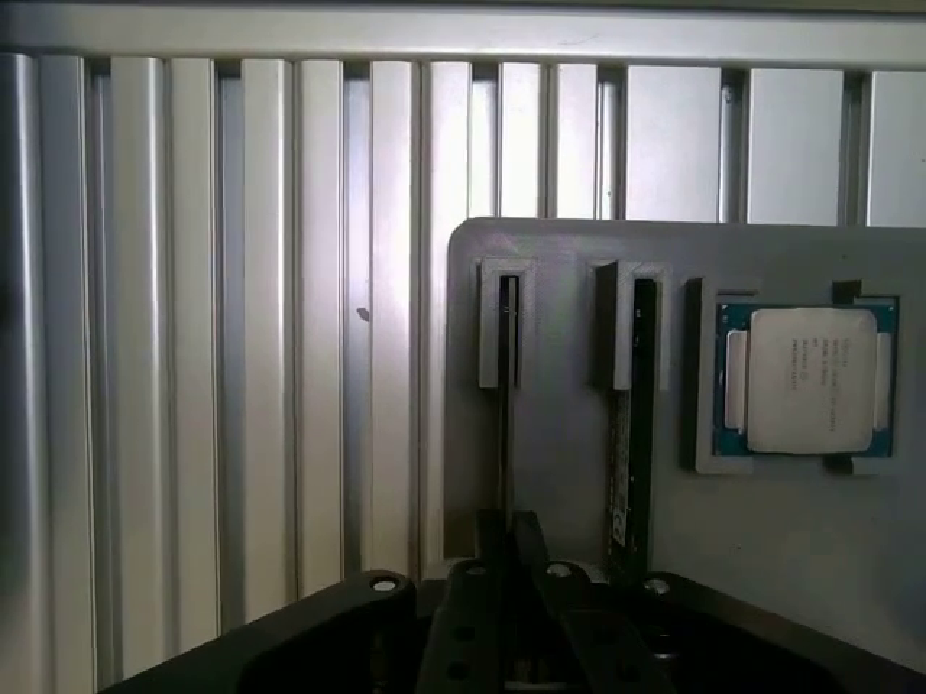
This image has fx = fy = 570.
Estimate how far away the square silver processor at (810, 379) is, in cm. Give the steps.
True size: about 4.2 cm
Edges: (810, 308), (810, 453)
Size in the image = 453 - 308 = 145 px
Distance = focal length * true size / size in the image = 570 * 4.2 / 145 = 16.5 cm
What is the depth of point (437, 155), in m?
0.180
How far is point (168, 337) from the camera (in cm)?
18.2
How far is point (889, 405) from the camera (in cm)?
16.6
